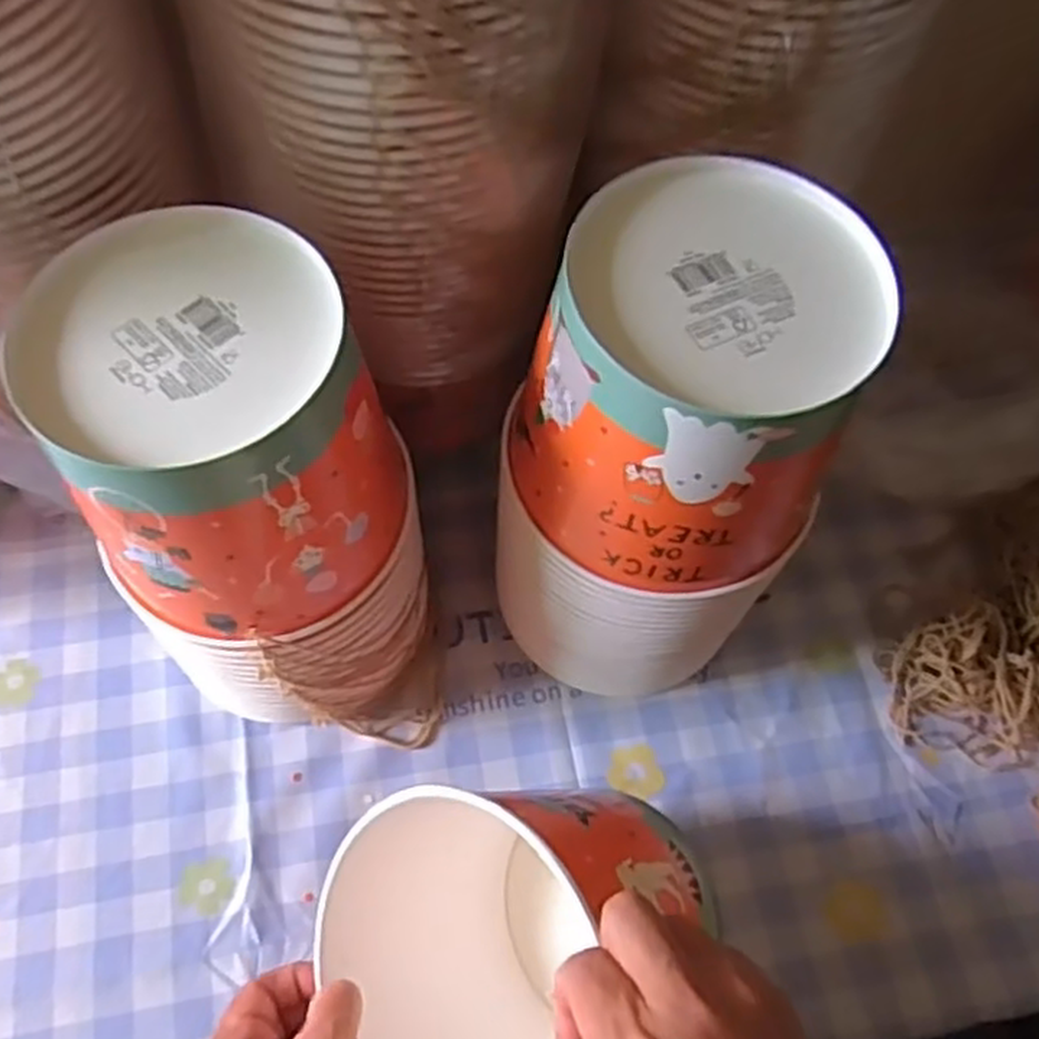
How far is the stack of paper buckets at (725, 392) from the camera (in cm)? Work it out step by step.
Edge pixels: (787, 167), (556, 677)
Real span ≈ 30.0 cm
Span in the image = √((787 - 556)² + (677 - 167)²) = 560 px
Focal length ≈ 880 px
Distance = focal length · real span / span in the image = 880 · 30.0 / 560 = 47.1 cm
